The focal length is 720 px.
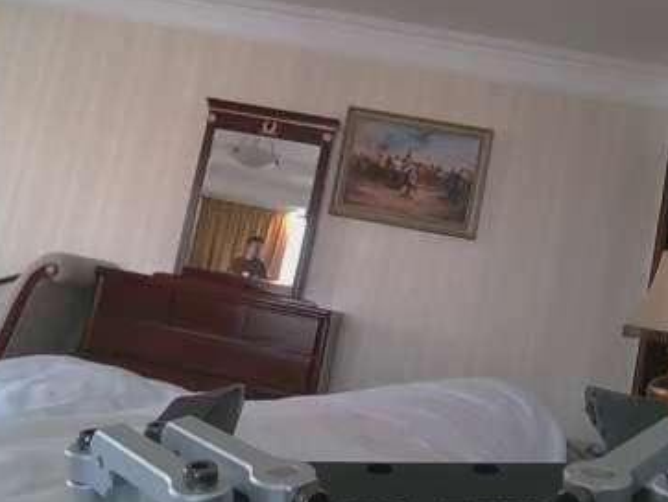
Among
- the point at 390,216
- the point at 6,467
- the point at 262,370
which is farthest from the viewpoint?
the point at 390,216

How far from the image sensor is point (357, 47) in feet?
12.807

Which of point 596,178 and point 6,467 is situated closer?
point 6,467

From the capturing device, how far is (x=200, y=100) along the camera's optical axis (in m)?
3.978

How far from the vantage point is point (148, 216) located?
394.6cm

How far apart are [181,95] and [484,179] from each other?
1.704 metres

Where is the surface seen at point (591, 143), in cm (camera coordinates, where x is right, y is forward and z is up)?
(135.0, 370.2, 56.7)

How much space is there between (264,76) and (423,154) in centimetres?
96.6

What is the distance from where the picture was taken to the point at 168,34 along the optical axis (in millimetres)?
4035

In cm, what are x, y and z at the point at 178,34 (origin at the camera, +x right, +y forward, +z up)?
(-85.8, 403.0, 120.2)

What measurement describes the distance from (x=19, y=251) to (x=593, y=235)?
3051mm

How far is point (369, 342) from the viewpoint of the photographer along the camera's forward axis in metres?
3.738

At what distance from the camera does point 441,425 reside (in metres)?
1.115

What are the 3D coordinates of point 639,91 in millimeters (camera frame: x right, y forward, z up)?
(1611, 3695, 844)

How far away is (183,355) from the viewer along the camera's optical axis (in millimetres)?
3382

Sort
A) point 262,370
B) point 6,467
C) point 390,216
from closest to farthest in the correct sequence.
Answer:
point 6,467 → point 262,370 → point 390,216

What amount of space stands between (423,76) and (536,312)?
1383 mm

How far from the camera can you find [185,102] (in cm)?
398.7

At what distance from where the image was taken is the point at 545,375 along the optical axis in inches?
142.25

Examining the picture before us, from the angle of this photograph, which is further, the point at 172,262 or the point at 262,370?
the point at 172,262

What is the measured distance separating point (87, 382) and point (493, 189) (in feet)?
8.494

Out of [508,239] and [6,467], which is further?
[508,239]

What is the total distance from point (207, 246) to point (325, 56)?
1205mm
